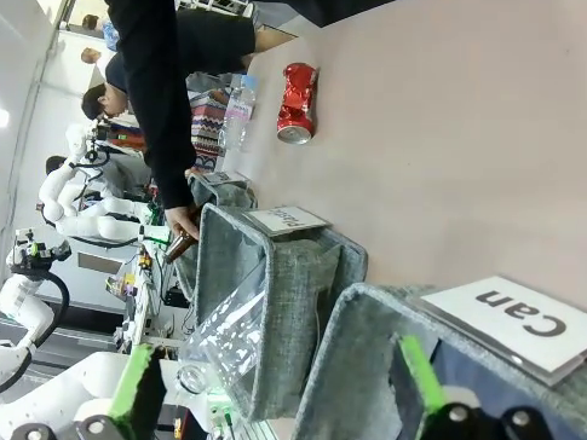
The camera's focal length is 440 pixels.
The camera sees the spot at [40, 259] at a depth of 107.6 centimetres.
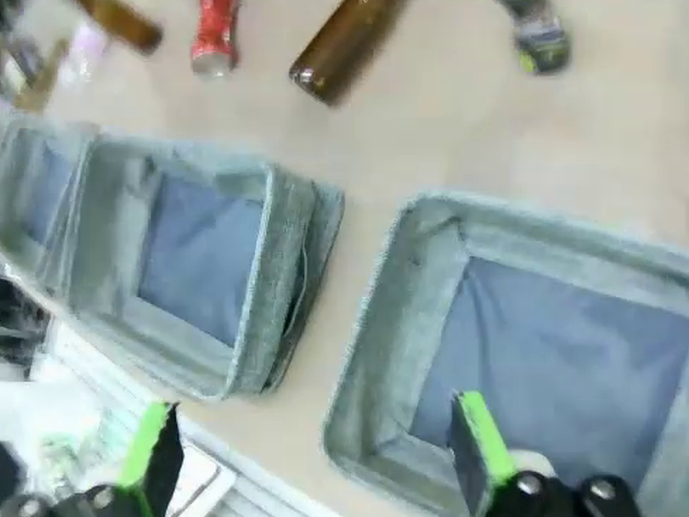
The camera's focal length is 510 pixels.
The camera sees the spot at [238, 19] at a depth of 62.5 centimetres.
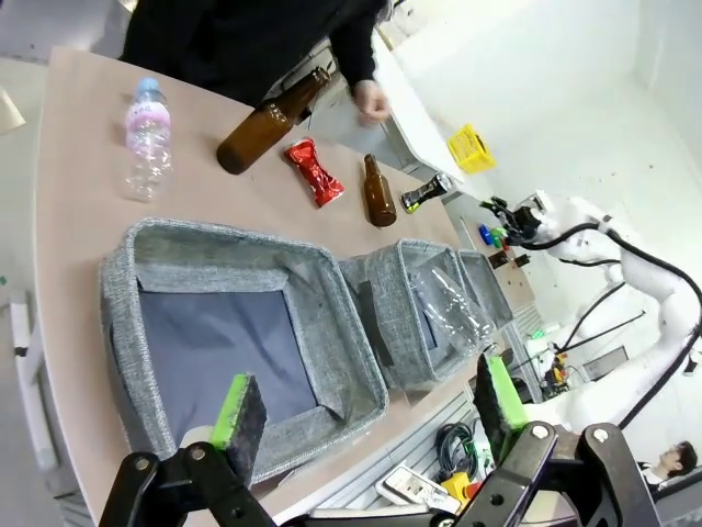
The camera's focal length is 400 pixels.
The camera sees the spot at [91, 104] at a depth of 37.6 centimetres.
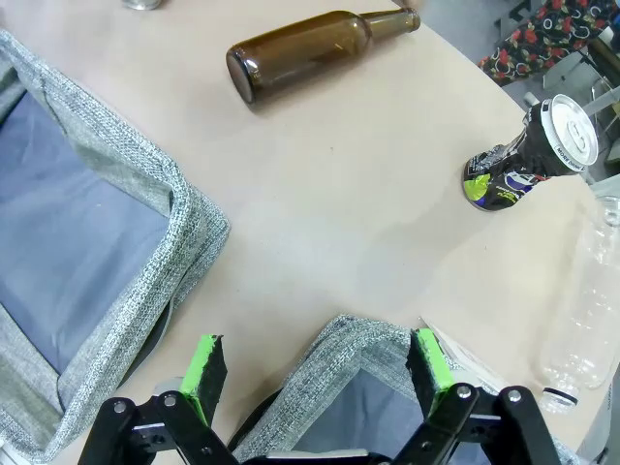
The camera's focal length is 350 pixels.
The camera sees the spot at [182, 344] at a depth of 24.7 centimetres.
